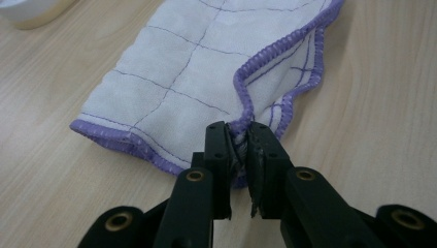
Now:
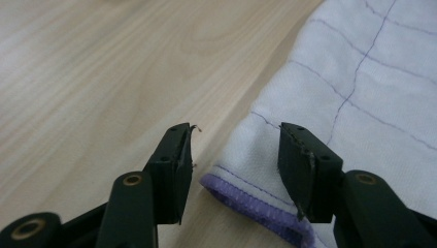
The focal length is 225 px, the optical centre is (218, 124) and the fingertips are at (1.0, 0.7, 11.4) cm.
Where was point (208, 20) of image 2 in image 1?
[107, 22]
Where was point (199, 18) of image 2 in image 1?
[100, 23]
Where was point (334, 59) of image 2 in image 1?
[182, 16]
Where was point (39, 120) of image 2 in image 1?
out of view
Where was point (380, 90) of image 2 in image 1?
[226, 30]
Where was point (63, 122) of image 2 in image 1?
out of view
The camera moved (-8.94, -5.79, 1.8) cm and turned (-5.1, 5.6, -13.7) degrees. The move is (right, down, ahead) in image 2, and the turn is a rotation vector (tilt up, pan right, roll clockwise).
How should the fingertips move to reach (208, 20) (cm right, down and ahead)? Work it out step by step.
Match in image 1: (107, 22)
Lens distortion: small
With the camera's turn undone = (107, 22) rotated by (5.1, -5.6, 13.7) degrees = (105, -38)
Shift in x = 105 - 208 = -103 px
Pixels from centre = 105 - 218 = -113 px
Depth = (focal length * move right - pixels from centre * move ahead) / shift = (225 * (-8.94) - (-113) * 1.8) / (-103) = (-2011.5 - (-203.4)) / (-103) = -1808.1 / (-103) = 17.6 cm
Right of the camera = (x - centre x) * depth / focal length = (208 - 218) * 17.6 / 225 = -0.8 cm
Down from the camera = (y - centre y) * depth / focal length = (20 - 124) * 17.6 / 225 = -8.1 cm
From the fingertips = (right, down, depth) - fingertips = (-0.8, -8.1, 17.6) - (1.0, 0.7, 11.4) = (-1.8, -8.8, 6.2) cm
Would the fingertips close on that exact spot? no
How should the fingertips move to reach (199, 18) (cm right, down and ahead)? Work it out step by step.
Match in image 1: (100, 23)
Lens distortion: small
With the camera's turn undone = (100, 23) rotated by (5.1, -5.6, 13.7) degrees = (97, -40)
Shift in x = 97 - 199 = -102 px
Pixels from centre = 97 - 218 = -121 px
Depth = (focal length * move right - pixels from centre * move ahead) / shift = (225 * (-8.94) - (-121) * 1.8) / (-102) = (-2011.5 - (-217.8)) / (-102) = -1793.7 / (-102) = 17.6 cm
Right of the camera = (x - centre x) * depth / focal length = (199 - 218) * 17.6 / 225 = -1.5 cm
Down from the camera = (y - centre y) * depth / focal length = (18 - 124) * 17.6 / 225 = -8.3 cm
From the fingertips = (right, down, depth) - fingertips = (-1.5, -8.3, 17.6) - (1.0, 0.7, 11.4) = (-2.5, -9.0, 6.2) cm
Would the fingertips close on that exact spot? no
